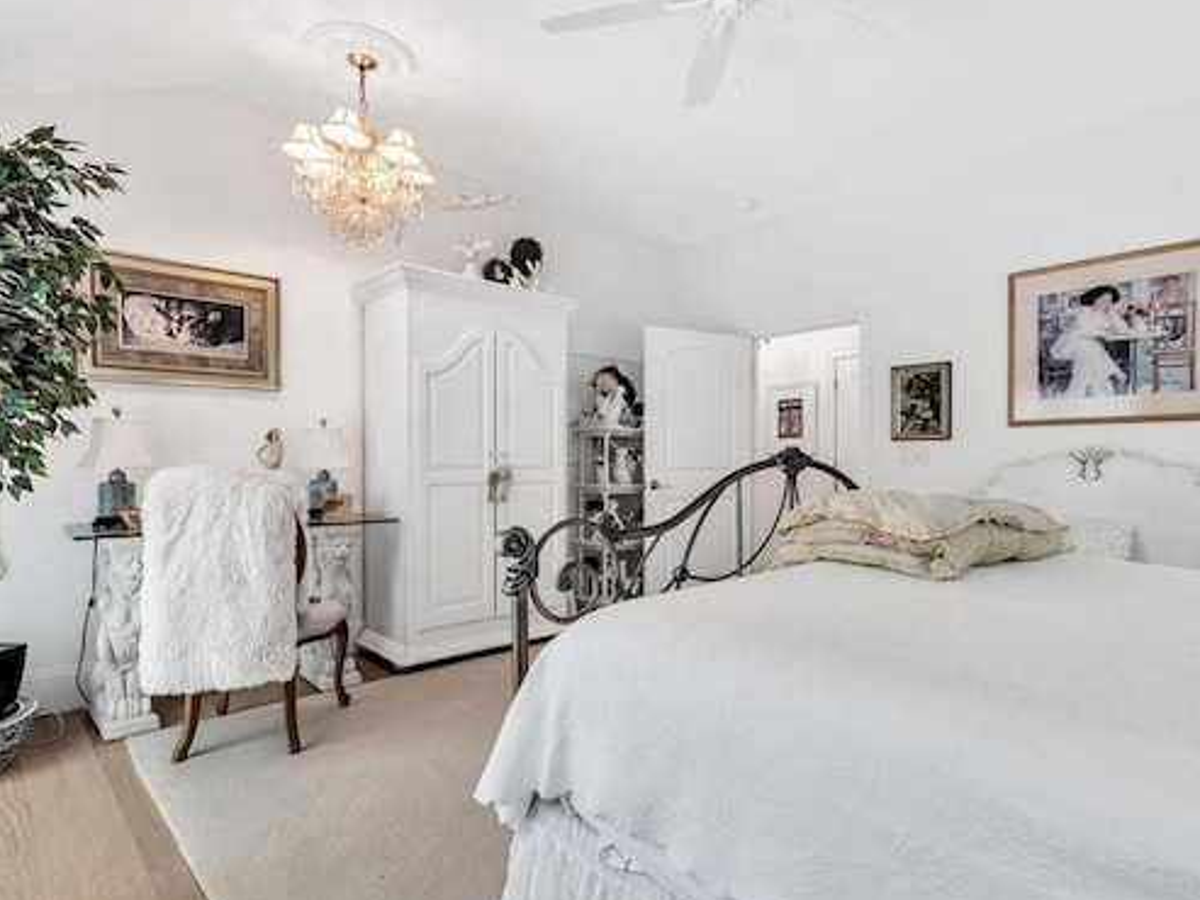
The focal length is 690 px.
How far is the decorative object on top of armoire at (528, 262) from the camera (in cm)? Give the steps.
Edges: (526, 236), (526, 288)
Actual size ≈ 31.9 cm
Size in pixels = 288 - 236 = 52 px
Distance from the camera = focal length · actual size / size in pixels = 690 · 31.9 / 52 = 423.3 cm
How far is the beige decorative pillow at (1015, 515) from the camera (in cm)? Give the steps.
Edges: (976, 504), (1064, 523)
Actual size ≈ 25.5 cm
Size in pixels = √((1064 - 976)² + (523 - 504)²) = 90 px
Distance from the camera = focal length · actual size / size in pixels = 690 · 25.5 / 90 = 195.5 cm
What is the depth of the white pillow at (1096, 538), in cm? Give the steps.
Edges: (1068, 532), (1136, 542)
Actual size ≈ 30.7 cm
Size in pixels = √((1136 - 1068)² + (542 - 532)²) = 69 px
Distance from the camera = focal length · actual size / size in pixels = 690 · 30.7 / 69 = 307.0 cm
